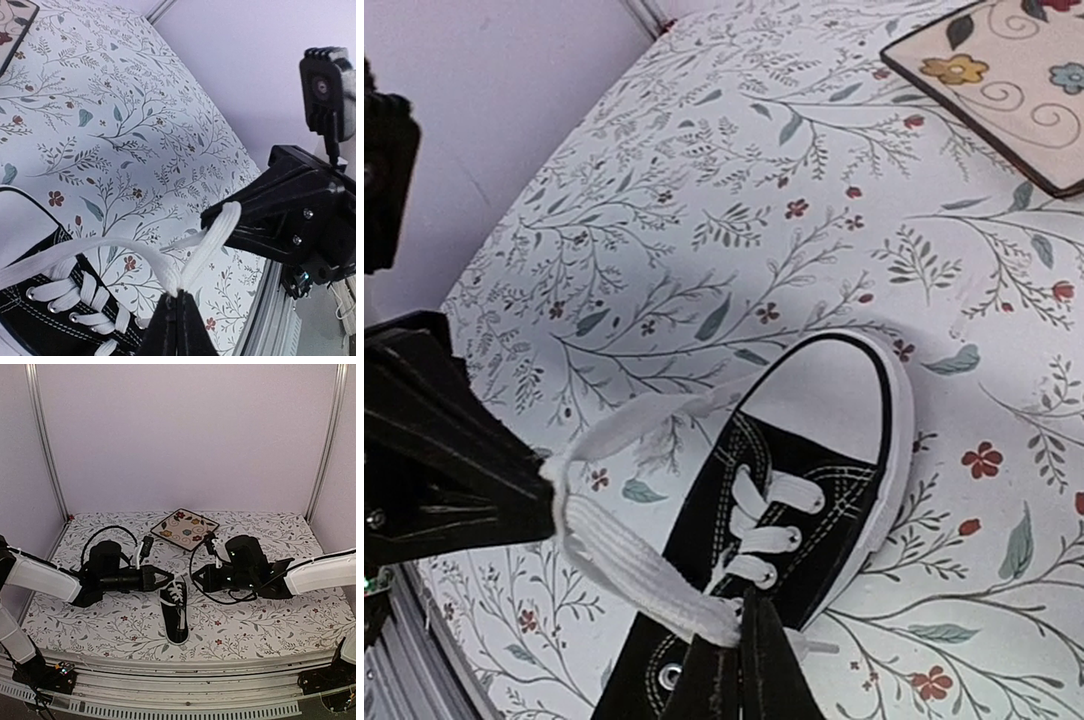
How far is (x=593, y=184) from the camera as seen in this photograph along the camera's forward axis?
47.7 centimetres

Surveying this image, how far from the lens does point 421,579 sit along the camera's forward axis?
34.1cm

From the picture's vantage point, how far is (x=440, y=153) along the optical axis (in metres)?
0.54

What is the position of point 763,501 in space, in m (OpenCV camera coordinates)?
(0.015, 0.053, 0.188)

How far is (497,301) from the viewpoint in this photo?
46.4 centimetres

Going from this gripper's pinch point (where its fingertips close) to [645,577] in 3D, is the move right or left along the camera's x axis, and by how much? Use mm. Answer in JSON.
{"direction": "left", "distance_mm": 18}

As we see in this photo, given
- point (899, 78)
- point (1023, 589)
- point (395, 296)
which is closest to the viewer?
point (1023, 589)

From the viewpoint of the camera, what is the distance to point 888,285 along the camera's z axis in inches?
10.24

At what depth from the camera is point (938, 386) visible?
8.75 inches

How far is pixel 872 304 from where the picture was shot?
26.0 centimetres

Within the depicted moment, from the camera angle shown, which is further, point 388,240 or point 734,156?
point 734,156

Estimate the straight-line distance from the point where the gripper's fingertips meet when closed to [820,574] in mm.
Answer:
97

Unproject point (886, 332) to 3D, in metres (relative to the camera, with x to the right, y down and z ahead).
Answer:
(0.082, -0.014, 0.249)

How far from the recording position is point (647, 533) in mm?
263

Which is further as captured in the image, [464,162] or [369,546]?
[464,162]

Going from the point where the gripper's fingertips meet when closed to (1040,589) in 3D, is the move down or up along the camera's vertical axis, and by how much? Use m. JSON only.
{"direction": "down", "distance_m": 0.039}

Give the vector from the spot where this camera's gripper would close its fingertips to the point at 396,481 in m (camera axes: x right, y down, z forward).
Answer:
(-0.102, -0.015, 0.036)

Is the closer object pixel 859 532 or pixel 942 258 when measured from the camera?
pixel 859 532

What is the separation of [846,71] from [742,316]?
0.795 ft

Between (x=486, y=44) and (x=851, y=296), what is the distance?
0.58 meters

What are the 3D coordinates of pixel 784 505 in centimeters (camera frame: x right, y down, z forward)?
(2.2, 5.3, 18.2)

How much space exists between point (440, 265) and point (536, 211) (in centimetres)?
18.7

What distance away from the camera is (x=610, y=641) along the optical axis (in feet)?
0.79

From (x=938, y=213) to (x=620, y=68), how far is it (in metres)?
0.60

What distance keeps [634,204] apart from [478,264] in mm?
234

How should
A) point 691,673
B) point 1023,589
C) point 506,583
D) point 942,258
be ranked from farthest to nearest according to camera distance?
point 506,583, point 942,258, point 1023,589, point 691,673

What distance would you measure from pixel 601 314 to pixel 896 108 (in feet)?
0.86
